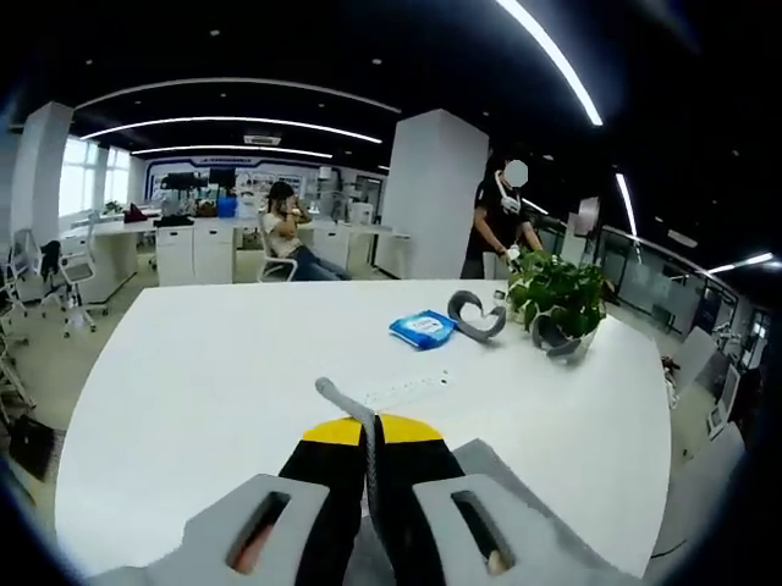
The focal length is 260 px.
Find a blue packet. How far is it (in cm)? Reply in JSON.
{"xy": [424, 330], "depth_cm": 62.5}
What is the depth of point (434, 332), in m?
0.631
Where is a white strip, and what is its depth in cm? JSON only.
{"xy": [193, 119], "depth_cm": 293.6}
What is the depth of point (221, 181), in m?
4.401
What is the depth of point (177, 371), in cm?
34.3
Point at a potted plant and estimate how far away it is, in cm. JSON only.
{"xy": [555, 299], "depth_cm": 66.2}
